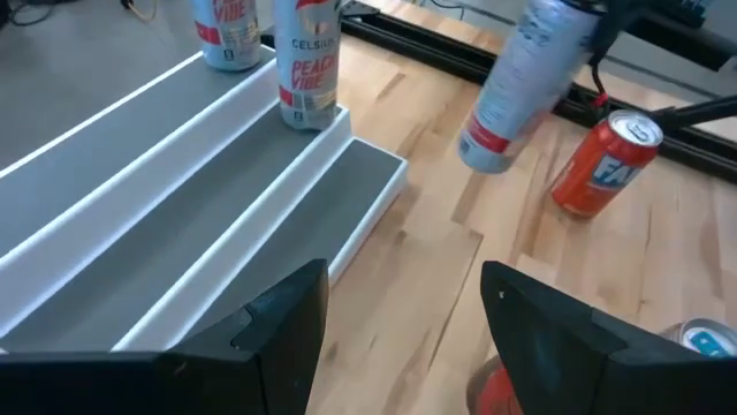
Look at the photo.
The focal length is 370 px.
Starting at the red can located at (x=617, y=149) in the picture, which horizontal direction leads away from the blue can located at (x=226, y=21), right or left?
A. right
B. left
A. right

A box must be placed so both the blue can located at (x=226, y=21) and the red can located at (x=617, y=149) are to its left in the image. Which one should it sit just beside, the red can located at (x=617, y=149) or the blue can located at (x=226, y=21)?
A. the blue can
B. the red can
B. the red can

